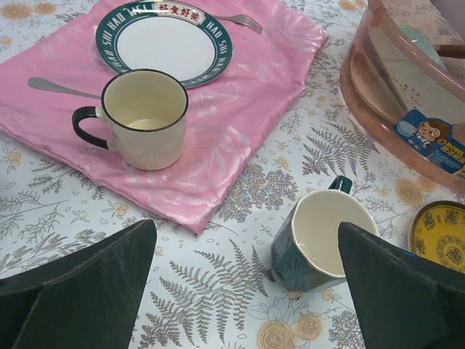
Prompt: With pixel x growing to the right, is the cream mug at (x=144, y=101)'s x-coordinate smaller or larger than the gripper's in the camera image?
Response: smaller

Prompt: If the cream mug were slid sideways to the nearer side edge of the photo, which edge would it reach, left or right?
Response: left

